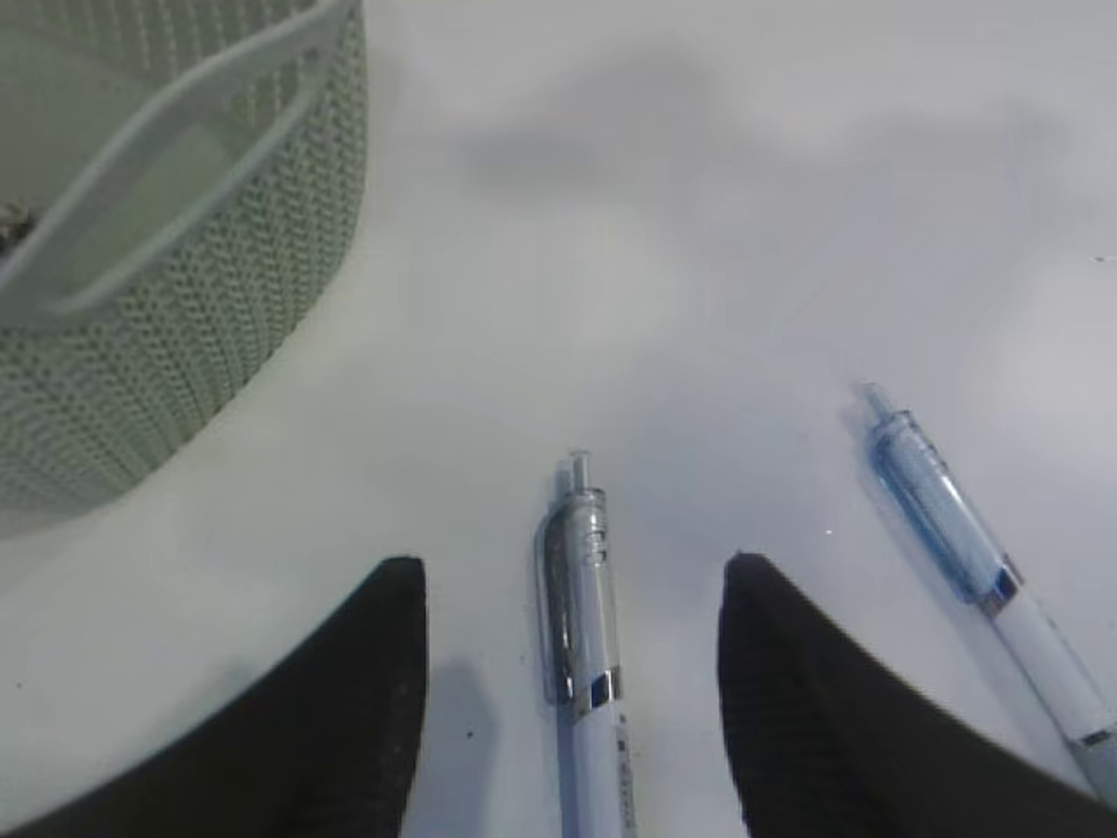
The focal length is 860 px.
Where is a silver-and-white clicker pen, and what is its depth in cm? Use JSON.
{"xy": [583, 662], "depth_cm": 18.9}
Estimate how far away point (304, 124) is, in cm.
17.6
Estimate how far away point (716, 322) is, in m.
0.246
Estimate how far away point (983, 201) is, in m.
0.276
